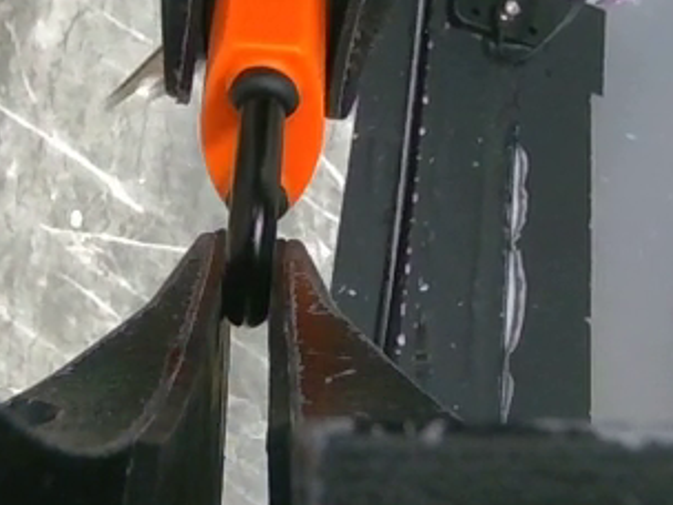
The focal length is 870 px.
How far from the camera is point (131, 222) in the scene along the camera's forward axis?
0.425m

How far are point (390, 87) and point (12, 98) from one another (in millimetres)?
212

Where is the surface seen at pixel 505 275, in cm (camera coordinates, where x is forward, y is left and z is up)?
(49.3, -9.4, -1.2)

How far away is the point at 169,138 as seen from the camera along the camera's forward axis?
442 millimetres

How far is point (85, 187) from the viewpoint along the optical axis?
420 mm

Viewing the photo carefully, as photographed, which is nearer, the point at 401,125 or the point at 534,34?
the point at 401,125

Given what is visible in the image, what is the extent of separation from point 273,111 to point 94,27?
0.346 metres

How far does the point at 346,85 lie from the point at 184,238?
11.30 inches

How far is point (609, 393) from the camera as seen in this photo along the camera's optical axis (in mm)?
499

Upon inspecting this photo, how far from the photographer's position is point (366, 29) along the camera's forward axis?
0.491ft

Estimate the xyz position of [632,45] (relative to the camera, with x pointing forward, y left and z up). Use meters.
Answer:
(0.574, -0.197, 0.138)

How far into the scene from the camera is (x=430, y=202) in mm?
489

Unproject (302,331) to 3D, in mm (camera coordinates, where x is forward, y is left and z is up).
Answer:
(102, 4, -9)

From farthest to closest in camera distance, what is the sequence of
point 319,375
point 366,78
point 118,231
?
point 366,78
point 118,231
point 319,375

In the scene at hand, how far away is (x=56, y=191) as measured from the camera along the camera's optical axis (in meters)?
0.414

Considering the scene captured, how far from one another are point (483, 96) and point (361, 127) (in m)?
0.083

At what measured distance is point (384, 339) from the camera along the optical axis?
46.3cm

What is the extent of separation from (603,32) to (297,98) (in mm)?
486

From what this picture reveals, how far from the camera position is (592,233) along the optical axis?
522mm

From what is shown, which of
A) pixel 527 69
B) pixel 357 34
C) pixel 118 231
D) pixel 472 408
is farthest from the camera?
pixel 527 69

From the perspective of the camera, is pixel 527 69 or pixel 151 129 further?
pixel 527 69

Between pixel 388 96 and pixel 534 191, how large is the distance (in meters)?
0.102

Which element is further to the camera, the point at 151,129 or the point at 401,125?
the point at 401,125
